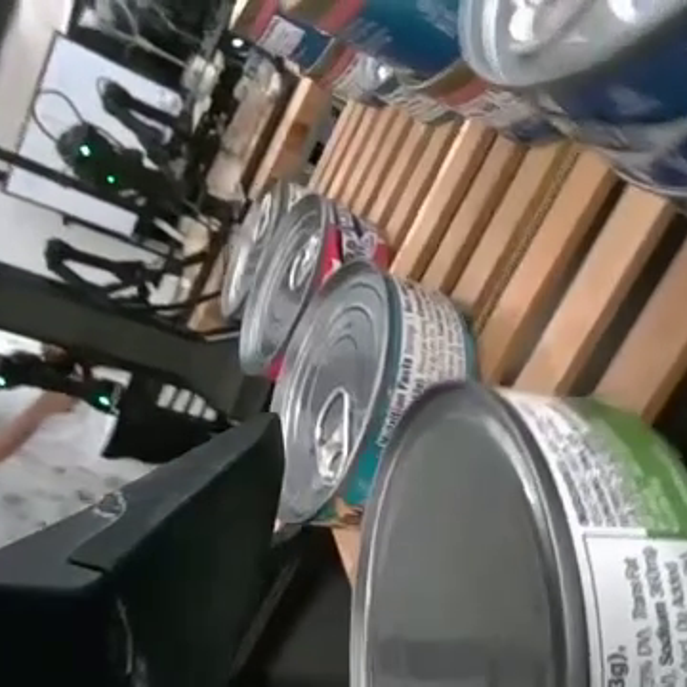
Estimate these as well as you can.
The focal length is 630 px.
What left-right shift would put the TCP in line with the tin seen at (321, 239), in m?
0.056 meters to the left
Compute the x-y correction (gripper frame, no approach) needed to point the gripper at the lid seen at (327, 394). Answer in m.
0.045 meters to the left, 0.030 meters down
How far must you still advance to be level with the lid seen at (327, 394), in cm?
8.5 centimeters
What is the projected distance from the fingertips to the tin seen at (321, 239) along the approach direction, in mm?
151 millimeters
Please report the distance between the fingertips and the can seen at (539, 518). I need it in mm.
24 millimeters
